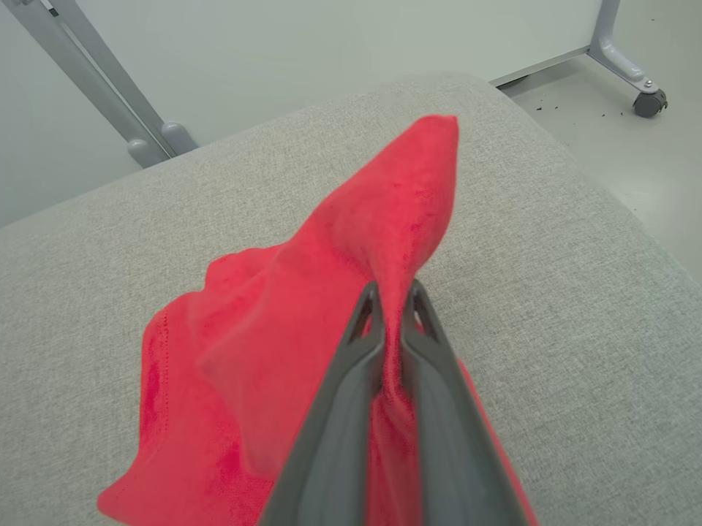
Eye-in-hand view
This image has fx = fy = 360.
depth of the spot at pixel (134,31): 20 in
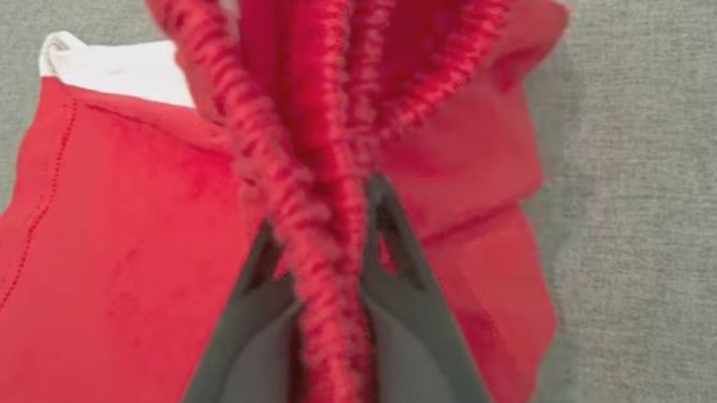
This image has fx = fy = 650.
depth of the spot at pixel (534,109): 8 in
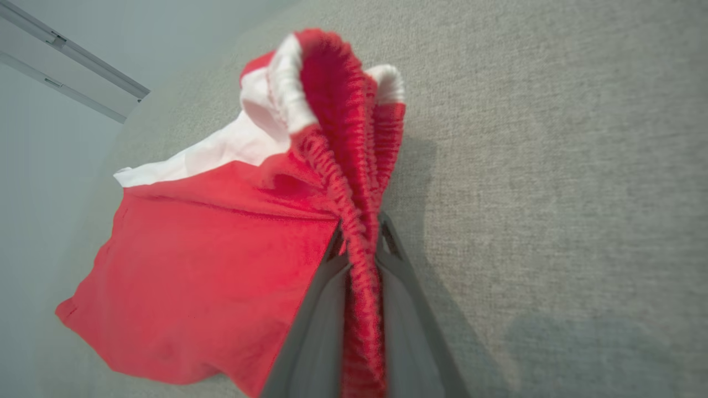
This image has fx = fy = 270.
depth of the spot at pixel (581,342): 3 in
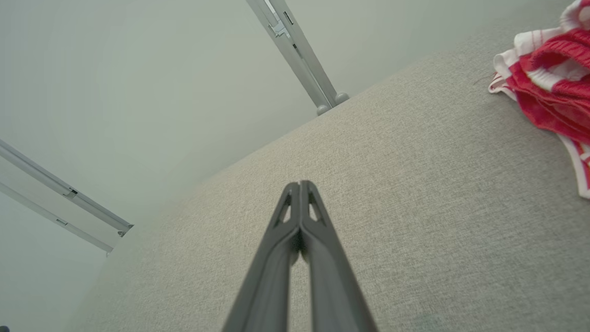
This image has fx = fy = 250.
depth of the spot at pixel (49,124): 29 in
